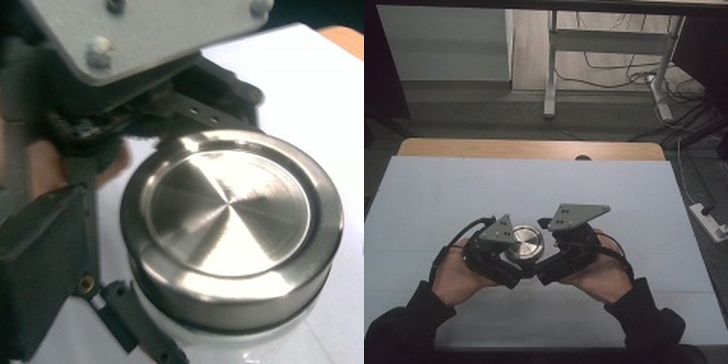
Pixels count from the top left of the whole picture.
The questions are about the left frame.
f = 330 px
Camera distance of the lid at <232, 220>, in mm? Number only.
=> 103
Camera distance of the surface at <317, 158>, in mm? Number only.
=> 347
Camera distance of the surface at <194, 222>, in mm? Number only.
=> 103
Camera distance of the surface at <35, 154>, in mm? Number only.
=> 124
